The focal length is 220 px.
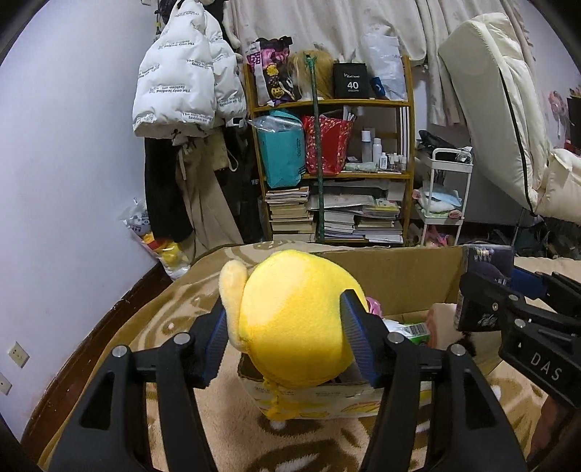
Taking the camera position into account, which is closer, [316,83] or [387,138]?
[316,83]

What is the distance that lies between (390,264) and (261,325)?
0.610 ft

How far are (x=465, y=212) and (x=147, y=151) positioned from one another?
1.756m

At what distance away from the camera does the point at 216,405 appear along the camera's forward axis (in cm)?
18.8

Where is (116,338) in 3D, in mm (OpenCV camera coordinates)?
(-353, 208, 325)

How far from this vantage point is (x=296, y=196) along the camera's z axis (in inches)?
38.50

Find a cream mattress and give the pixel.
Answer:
(501, 109)

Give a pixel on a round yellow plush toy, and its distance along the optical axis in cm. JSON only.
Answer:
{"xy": [294, 320], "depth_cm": 9.7}

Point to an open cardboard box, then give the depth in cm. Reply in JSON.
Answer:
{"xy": [399, 276], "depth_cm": 23.7}

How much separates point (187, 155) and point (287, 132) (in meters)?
0.416

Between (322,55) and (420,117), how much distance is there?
609mm

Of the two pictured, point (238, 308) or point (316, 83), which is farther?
point (316, 83)

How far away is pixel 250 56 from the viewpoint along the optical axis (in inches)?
27.66

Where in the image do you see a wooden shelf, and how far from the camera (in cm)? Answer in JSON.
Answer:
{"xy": [334, 174], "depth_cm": 91.4}

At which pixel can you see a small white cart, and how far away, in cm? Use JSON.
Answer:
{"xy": [443, 203], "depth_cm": 74.3}

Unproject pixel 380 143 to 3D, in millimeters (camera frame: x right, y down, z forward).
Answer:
(430, -436, 915)

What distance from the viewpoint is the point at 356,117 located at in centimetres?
93.0

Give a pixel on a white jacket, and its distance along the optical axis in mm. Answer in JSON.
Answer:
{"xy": [185, 80], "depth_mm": 526}

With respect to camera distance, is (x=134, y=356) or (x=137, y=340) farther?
(x=137, y=340)

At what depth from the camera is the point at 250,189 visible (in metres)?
1.073

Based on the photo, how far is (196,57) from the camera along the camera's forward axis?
0.528m

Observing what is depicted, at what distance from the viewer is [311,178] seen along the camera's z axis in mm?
959

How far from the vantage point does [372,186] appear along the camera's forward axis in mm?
976
